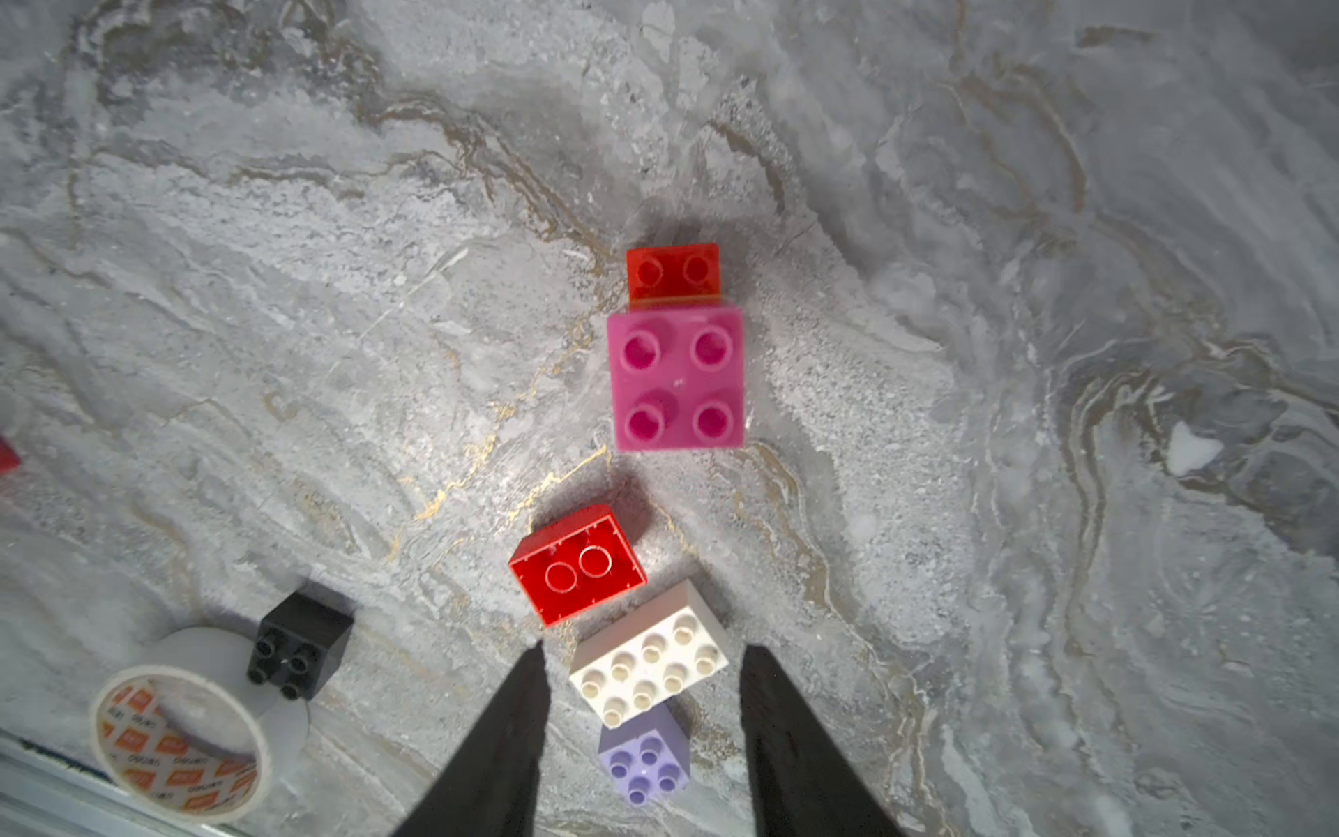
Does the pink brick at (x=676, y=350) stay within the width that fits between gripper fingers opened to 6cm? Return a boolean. true
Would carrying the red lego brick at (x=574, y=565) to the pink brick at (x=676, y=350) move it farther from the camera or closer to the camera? closer
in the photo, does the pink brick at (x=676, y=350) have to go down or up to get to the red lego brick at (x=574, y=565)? down
